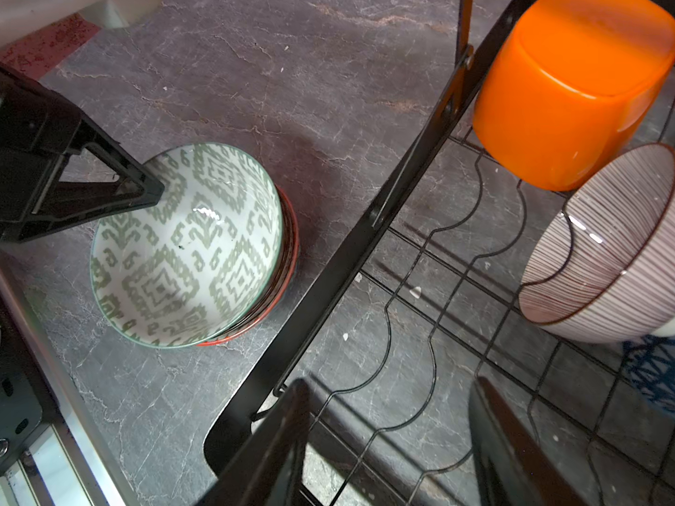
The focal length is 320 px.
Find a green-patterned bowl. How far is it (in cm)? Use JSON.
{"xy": [184, 257], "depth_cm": 23.0}
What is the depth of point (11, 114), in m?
0.12
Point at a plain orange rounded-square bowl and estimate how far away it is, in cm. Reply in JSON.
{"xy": [585, 59], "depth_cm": 18.0}
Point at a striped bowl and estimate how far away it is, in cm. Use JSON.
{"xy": [623, 275], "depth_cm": 13.2}
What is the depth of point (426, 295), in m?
0.24
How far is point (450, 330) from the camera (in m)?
0.23
